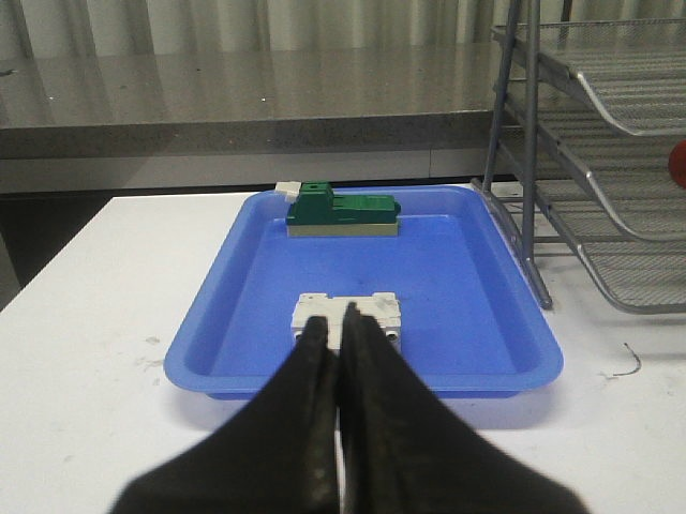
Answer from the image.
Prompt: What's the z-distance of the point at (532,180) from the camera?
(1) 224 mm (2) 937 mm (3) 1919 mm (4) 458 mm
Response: (4) 458 mm

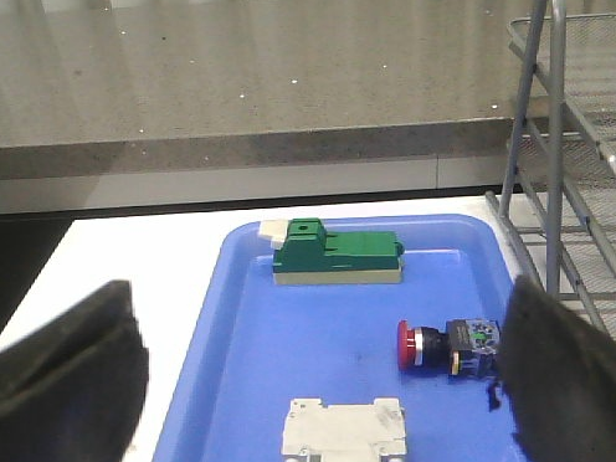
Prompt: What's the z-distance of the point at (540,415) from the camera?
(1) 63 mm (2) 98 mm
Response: (2) 98 mm

